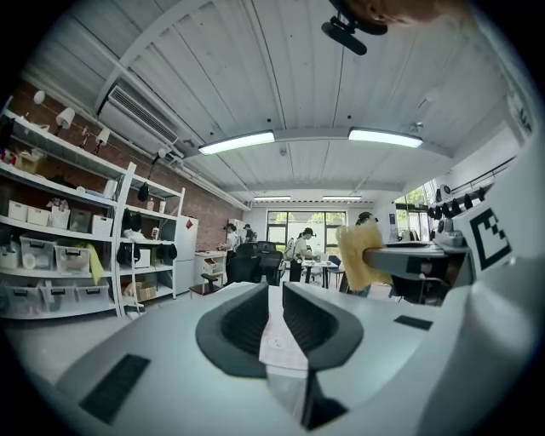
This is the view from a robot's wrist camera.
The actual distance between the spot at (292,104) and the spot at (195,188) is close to 9 ft.
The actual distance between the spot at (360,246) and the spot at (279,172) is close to 10 ft.
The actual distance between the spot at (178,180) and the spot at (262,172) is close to 7 ft.
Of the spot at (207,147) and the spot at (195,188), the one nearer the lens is the spot at (207,147).
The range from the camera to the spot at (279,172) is 10 ft.
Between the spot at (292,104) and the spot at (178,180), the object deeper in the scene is the spot at (178,180).
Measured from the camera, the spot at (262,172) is 10 ft away.
